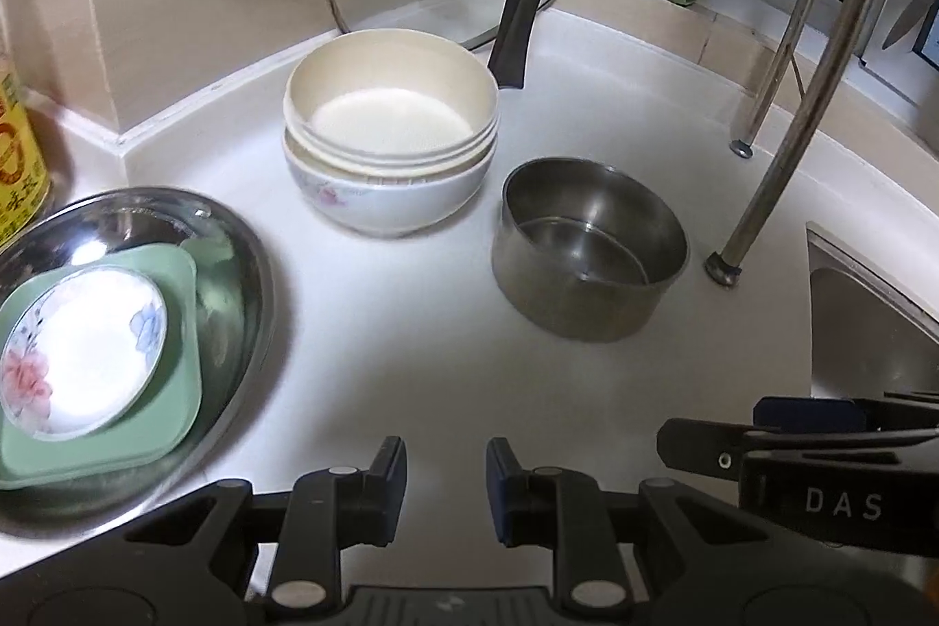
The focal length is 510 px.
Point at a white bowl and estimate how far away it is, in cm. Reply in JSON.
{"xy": [380, 206], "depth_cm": 25.7}
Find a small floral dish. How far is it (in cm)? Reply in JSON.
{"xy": [79, 358], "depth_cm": 21.9}
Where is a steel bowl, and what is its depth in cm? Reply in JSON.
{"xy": [590, 247], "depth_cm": 32.8}
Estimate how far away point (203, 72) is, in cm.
29.4
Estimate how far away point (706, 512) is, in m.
0.079
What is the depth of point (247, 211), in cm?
31.2
